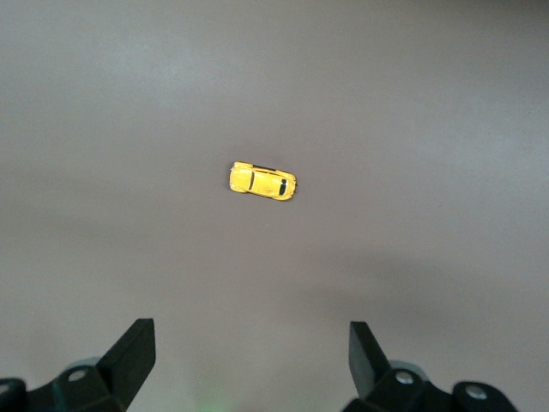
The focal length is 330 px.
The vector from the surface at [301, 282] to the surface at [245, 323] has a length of 12.7 cm.
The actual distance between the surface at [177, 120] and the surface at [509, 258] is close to 60.3 cm.
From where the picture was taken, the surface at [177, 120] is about 53.8 cm away.
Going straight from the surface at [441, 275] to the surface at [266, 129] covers 38.8 cm.
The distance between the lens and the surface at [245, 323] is 59.8 cm.
